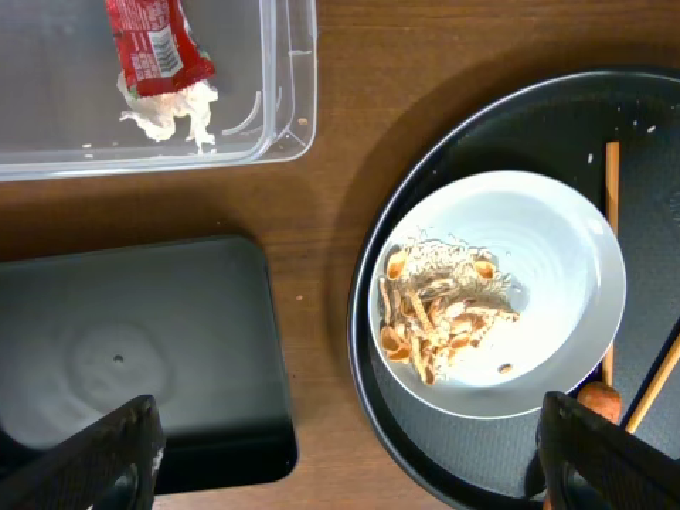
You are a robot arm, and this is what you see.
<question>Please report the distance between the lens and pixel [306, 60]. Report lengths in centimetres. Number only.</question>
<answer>31.3</answer>
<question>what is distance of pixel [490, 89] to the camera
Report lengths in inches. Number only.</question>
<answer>12.5</answer>
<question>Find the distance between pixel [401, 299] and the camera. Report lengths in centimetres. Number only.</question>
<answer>33.3</answer>
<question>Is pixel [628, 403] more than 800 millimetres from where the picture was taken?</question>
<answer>No.</answer>
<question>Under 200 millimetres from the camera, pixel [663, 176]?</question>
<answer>No.</answer>
